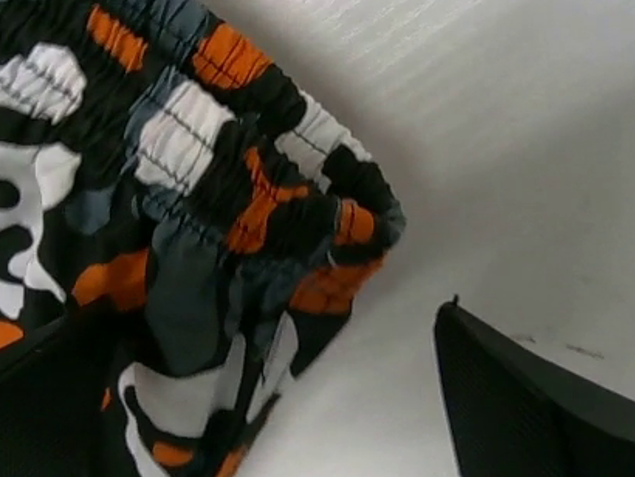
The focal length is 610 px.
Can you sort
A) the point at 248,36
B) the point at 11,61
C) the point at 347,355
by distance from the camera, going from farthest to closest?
the point at 347,355 → the point at 248,36 → the point at 11,61

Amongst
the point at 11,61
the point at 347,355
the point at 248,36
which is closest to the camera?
the point at 11,61

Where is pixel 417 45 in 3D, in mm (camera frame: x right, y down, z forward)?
(23, -44, 142)

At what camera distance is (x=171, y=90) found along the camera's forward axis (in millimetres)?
124

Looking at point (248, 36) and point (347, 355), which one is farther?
point (347, 355)

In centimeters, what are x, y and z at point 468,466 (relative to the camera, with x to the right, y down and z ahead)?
(3.1, 4.7, 12.3)

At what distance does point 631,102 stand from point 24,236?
0.467 ft

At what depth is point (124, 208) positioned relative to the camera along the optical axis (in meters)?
0.128

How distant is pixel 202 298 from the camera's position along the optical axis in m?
0.136

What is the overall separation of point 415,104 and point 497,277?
0.053 meters

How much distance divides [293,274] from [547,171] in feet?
0.223

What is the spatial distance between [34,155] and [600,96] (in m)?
0.126

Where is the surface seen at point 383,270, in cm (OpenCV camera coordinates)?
(1.8, 0.9, 16.9)

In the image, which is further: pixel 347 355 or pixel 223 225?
pixel 347 355

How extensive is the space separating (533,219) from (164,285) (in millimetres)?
93

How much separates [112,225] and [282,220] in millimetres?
37

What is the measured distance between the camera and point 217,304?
138 millimetres

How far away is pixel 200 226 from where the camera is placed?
130 mm

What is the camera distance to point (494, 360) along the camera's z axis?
107mm

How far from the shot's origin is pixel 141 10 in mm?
126

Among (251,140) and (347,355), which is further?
(347,355)

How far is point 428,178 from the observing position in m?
0.155

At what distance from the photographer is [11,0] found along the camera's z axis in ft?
0.387
